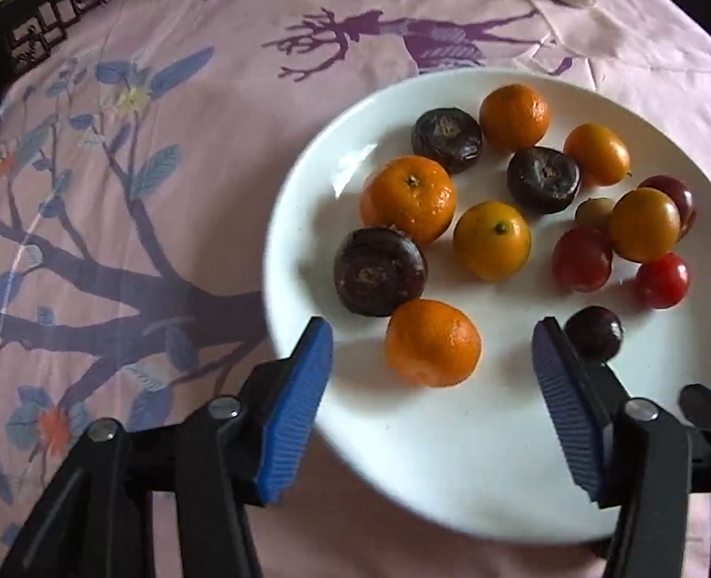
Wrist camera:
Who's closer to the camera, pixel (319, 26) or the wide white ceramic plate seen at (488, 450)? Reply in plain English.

The wide white ceramic plate seen at (488, 450) is closest.

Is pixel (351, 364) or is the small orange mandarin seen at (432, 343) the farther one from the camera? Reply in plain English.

That's pixel (351, 364).

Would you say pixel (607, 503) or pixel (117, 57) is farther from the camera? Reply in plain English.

The farther one is pixel (117, 57).

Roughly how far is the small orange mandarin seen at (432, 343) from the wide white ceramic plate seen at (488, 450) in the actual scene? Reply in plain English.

Approximately 58 mm.

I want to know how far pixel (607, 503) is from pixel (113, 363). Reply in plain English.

Roughly 216 mm.

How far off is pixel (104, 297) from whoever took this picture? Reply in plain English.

Close to 214 mm.

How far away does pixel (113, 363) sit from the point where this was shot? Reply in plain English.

199 mm from the camera.

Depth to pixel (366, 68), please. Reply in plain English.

Pixel (366, 68) sits about 274 mm away.

